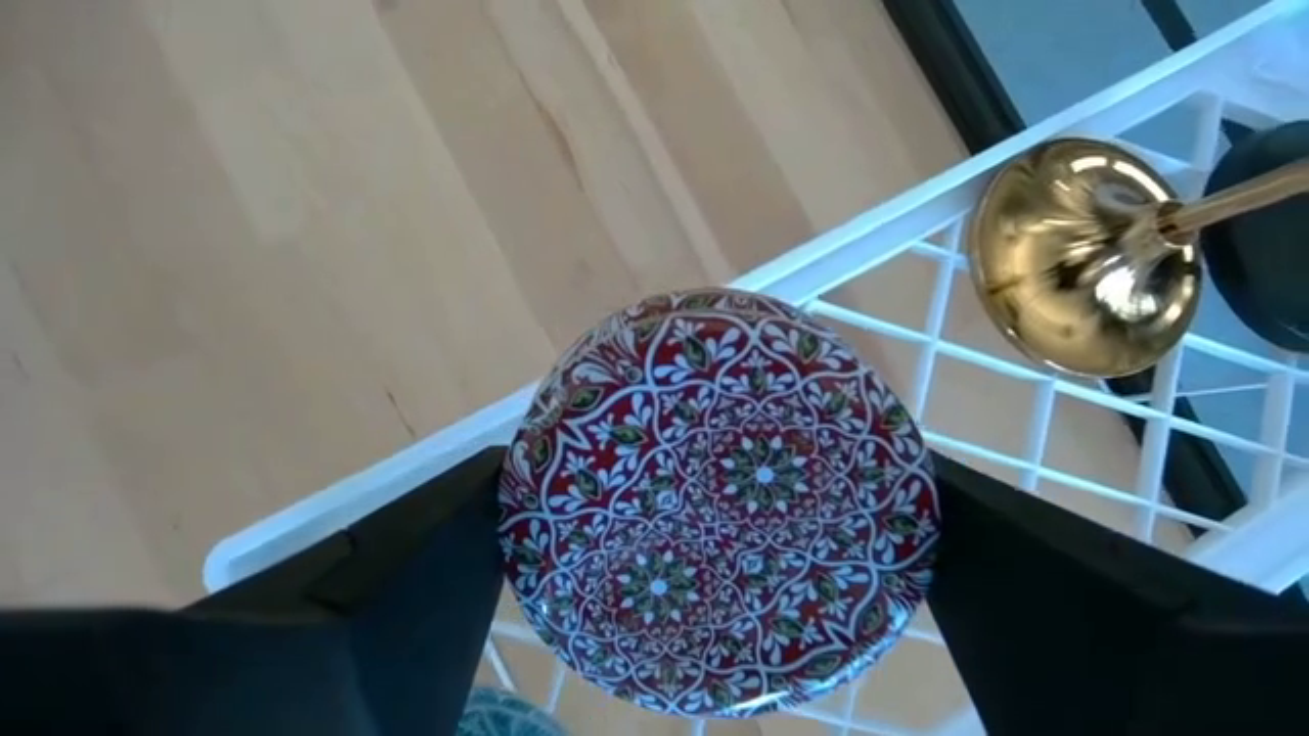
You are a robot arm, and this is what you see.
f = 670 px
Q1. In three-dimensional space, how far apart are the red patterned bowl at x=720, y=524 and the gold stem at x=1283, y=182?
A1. roughly 14.1 cm

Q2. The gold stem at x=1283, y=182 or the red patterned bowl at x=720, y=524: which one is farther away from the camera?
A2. the gold stem

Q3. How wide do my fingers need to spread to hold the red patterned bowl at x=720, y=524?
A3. roughly 5.8 cm

